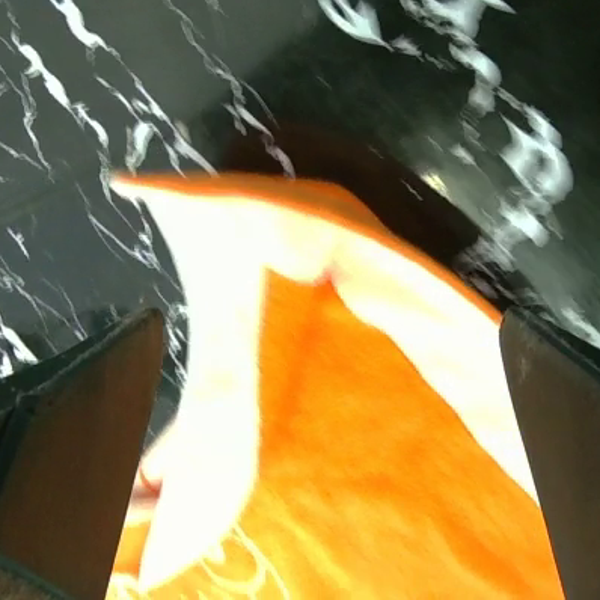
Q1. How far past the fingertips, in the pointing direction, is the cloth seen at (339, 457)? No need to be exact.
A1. 2 cm.

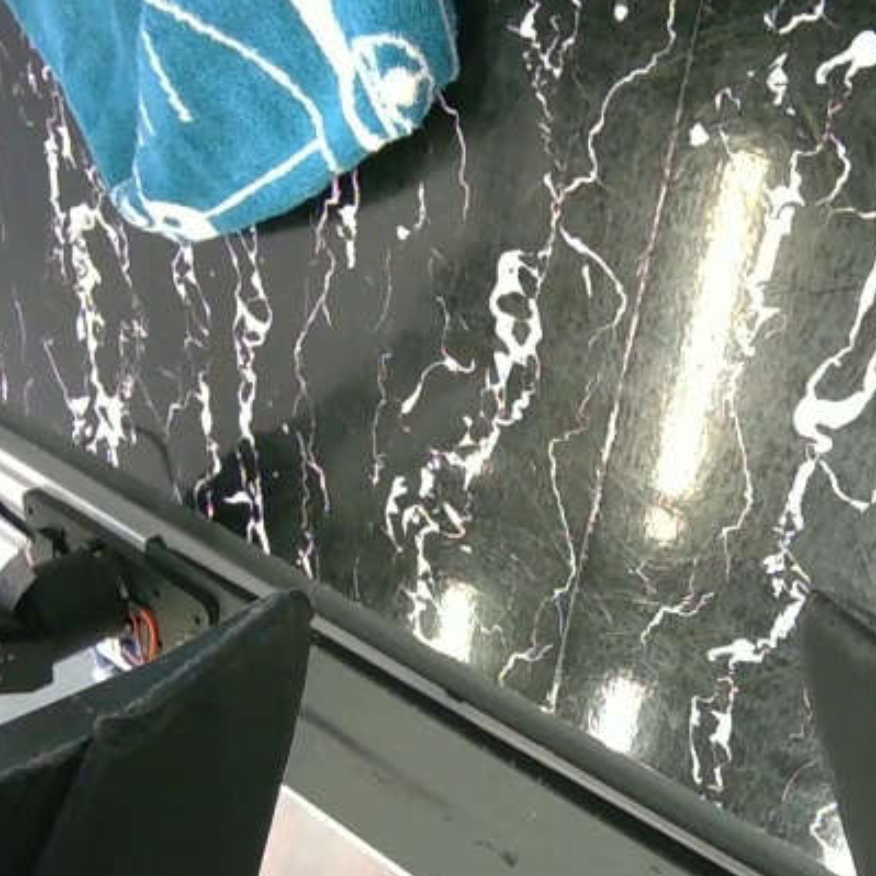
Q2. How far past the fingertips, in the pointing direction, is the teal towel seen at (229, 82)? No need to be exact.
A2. 24 cm.

